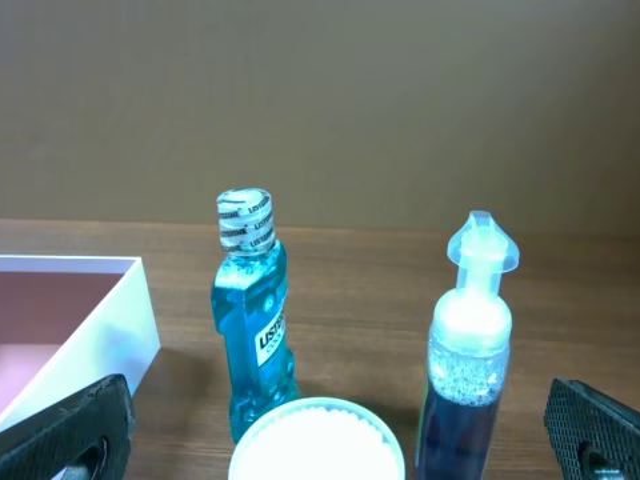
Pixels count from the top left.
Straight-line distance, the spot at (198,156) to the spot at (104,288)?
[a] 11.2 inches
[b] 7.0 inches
[a]
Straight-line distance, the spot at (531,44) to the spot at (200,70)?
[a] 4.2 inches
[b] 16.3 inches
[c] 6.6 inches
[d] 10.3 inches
[b]
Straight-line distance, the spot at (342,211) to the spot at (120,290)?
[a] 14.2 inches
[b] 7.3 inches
[a]
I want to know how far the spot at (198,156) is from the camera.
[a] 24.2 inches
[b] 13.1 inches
[a]
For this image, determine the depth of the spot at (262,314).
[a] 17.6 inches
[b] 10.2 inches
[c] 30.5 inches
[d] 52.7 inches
[b]
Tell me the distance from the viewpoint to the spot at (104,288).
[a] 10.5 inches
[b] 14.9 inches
[b]
